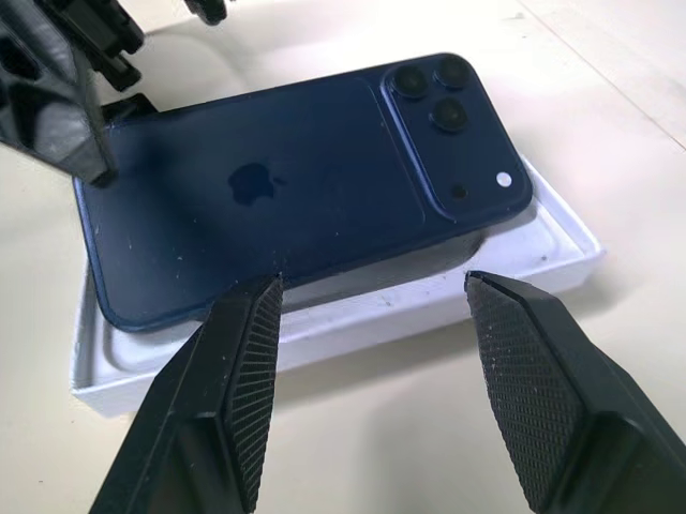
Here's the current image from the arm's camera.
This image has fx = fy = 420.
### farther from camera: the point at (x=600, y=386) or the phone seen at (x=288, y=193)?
the phone seen at (x=288, y=193)

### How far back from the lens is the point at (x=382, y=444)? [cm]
13.7 cm

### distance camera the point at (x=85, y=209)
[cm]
13.6 cm

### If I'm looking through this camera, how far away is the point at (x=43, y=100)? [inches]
3.2 in

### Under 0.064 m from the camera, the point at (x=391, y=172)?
nope

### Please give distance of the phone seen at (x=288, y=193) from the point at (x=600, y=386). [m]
0.109 m

